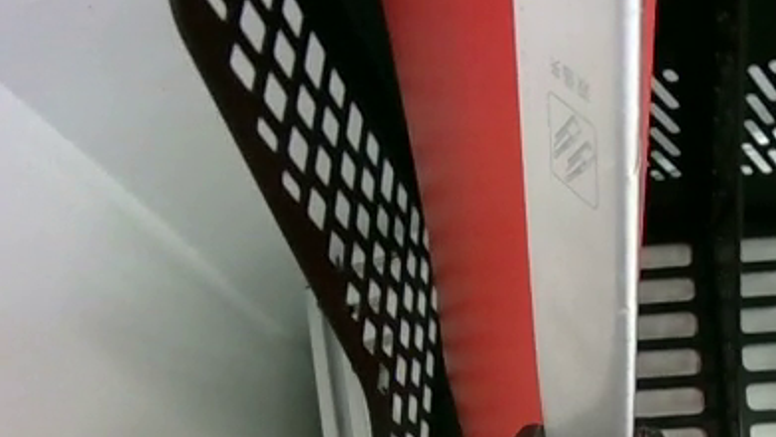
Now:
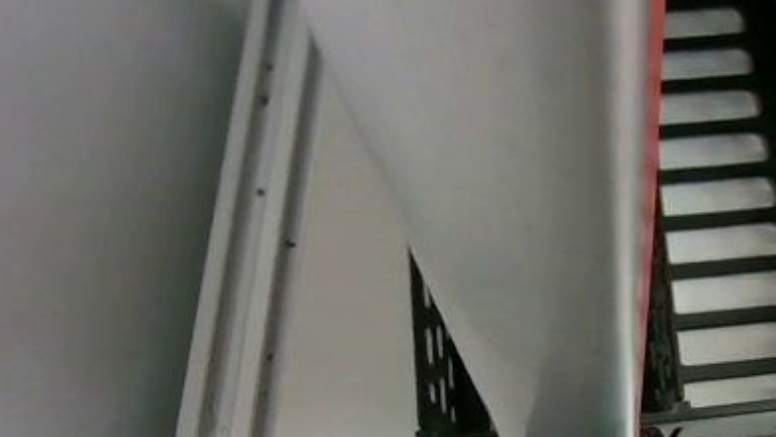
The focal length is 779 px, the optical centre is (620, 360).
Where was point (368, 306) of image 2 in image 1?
out of view
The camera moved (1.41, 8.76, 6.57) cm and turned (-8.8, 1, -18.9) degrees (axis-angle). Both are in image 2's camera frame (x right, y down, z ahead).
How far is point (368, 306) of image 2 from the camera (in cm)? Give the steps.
Match in image 1: out of view, so can't triangulate
Estimated depth: about 35.2 cm
